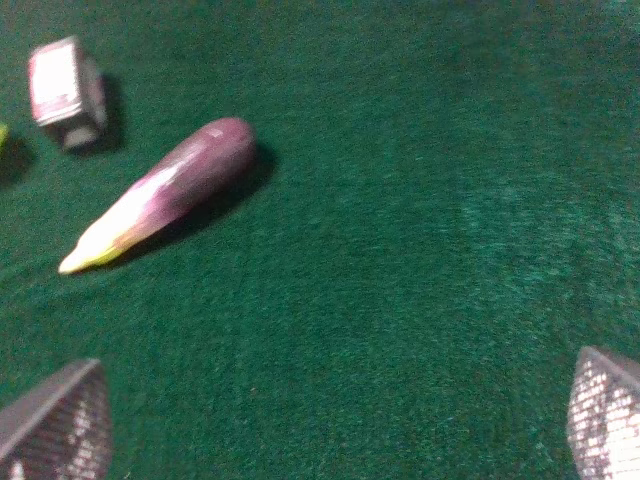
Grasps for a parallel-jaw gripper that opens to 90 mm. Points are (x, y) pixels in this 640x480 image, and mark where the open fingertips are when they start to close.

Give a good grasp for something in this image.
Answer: [[27, 110], [113, 88]]

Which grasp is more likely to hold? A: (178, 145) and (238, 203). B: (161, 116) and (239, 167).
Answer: A

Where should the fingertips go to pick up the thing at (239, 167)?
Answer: [[145, 164], [218, 226]]

